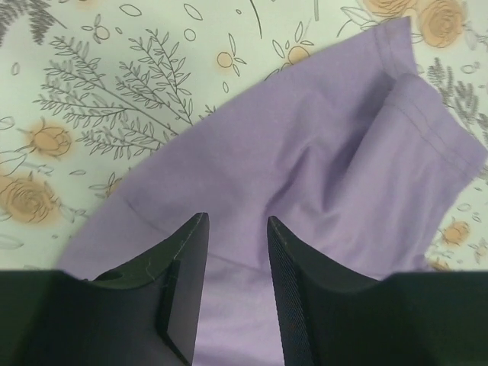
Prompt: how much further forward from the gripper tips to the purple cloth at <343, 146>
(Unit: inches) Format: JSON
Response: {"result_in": 2.3}

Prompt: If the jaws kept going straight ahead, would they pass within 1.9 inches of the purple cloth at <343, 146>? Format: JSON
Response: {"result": false}

